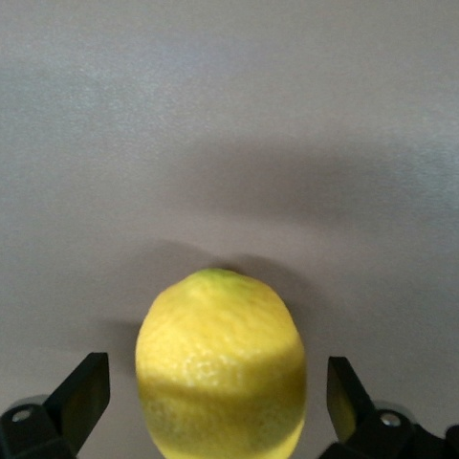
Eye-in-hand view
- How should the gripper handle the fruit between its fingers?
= Close the fingers evenly on both sides with gentle pressure, so the fruit is held firmly without being squashed.
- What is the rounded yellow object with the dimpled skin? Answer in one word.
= Lemon
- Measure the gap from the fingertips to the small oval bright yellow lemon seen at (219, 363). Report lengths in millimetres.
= 58
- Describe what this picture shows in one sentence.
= A yellow lemon sits on a plain grey surface between the two black fingers of a gripper, with soft shadows around it.
